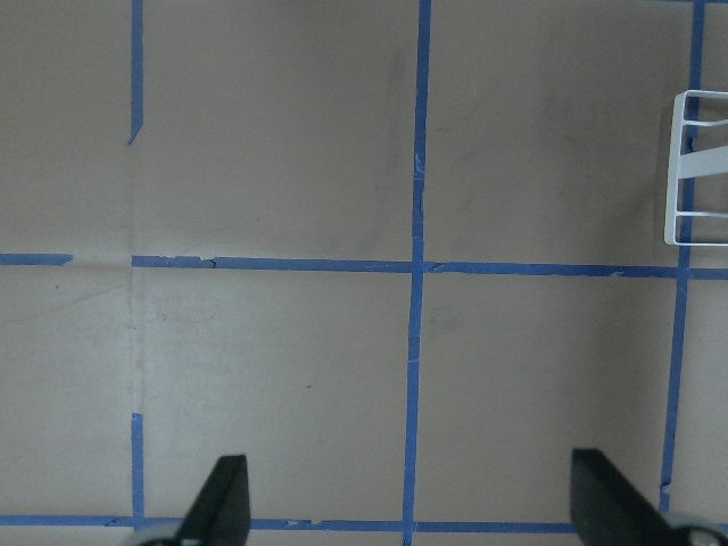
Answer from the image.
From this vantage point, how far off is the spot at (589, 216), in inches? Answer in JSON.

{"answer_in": 18.2}

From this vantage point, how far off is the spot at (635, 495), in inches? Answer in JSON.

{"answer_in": 4.6}

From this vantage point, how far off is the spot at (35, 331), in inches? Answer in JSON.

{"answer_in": 18.3}

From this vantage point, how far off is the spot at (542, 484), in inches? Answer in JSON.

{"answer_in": 19.0}

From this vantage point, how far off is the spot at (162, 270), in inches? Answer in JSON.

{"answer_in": 18.2}

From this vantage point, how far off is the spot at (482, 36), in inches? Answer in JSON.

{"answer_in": 17.7}

